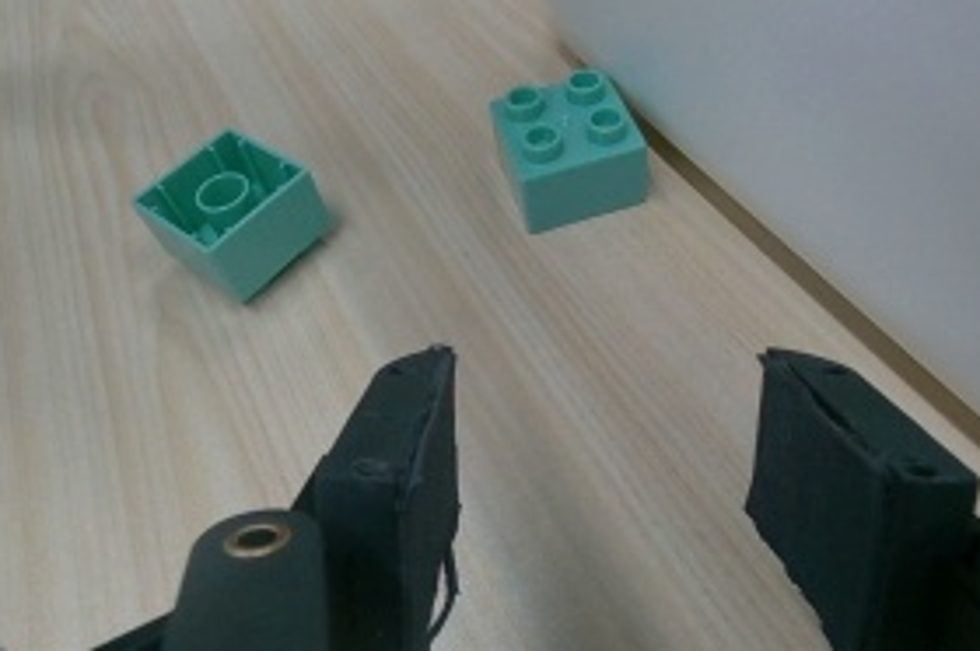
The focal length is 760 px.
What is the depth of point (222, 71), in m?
0.248
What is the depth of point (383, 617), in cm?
7.1
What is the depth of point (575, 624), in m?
0.137
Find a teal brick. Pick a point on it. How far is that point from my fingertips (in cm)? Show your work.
Where the fingertips would meet: pixel (601, 401), depth: about 11.2 cm
Teal brick: pixel (236, 215), depth: about 18.0 cm
Ahead = object depth - fingertip depth = 18.0 - 11.2 = 6.8 cm
Right of the fingertips: about -8.1 cm
Down from the fingertips: about -4.0 cm
Distance = sqrt(ahead^2 + right^2 + down^2) = sqrt(6.8^2 + (-8.1)^2 + (-4.0)^2) = 11.3 cm
